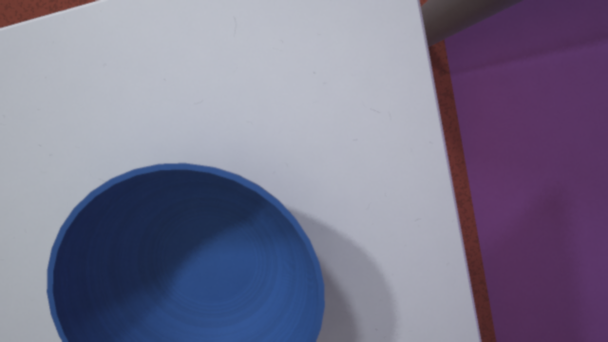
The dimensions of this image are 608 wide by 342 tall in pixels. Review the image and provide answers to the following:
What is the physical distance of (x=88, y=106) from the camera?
0.655 ft

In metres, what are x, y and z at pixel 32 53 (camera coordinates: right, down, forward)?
(-0.154, -0.067, 0.194)

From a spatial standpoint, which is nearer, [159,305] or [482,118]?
[159,305]

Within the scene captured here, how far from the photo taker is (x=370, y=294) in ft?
0.726

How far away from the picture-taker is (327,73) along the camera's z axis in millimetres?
196

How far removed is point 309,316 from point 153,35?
0.177 m

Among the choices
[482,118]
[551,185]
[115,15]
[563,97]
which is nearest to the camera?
[115,15]

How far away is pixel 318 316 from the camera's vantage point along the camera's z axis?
0.563 ft

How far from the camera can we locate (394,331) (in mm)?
226

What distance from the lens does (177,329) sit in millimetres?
213

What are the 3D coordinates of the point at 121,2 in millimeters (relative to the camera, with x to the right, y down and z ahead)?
(-101, -93, 190)

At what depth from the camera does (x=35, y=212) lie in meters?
0.211

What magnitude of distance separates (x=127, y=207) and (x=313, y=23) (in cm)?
14.5

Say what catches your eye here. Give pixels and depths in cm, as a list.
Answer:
- bowl [183, 262]: 21.3 cm

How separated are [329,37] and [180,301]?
18.4 cm

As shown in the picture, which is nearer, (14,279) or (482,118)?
(14,279)

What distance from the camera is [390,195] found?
20.9 centimetres

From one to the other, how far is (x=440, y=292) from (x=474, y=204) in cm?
92.7
